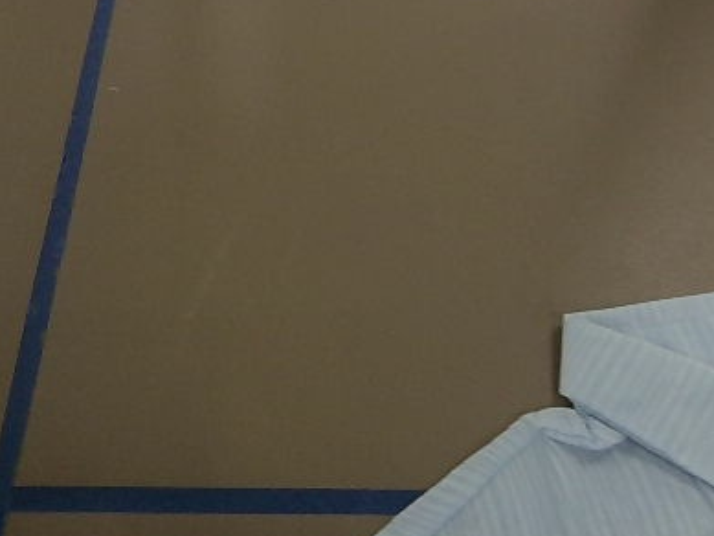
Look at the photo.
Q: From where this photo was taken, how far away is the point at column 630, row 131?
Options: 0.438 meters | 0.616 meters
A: 0.438 meters
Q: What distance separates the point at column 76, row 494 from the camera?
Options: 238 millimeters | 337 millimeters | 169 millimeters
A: 337 millimeters
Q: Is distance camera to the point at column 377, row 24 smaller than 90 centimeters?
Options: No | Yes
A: Yes
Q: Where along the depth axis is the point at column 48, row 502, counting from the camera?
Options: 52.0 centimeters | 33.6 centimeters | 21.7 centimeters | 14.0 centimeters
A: 33.6 centimeters
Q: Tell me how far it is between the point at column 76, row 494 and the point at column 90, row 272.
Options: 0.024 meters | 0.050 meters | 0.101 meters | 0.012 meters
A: 0.101 meters
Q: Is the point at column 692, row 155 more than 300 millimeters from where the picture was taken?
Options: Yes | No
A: Yes
